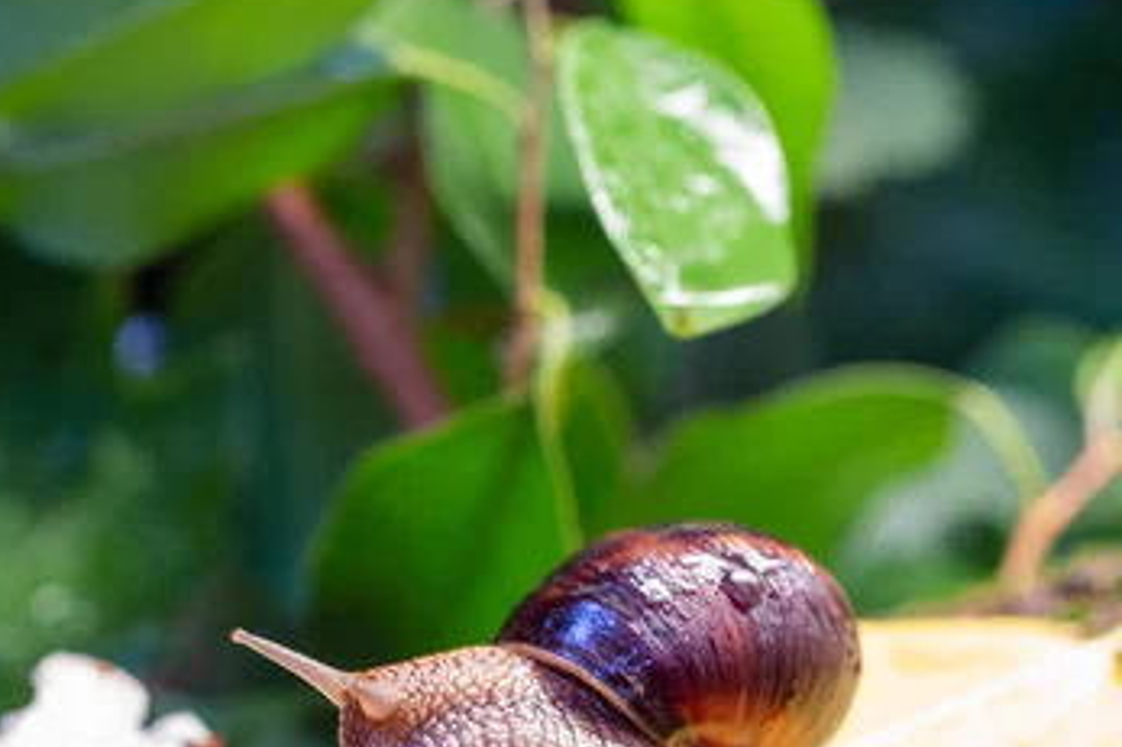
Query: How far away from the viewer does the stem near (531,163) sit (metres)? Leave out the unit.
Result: 0.335
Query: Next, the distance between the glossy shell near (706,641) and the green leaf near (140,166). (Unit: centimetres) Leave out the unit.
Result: 12.9
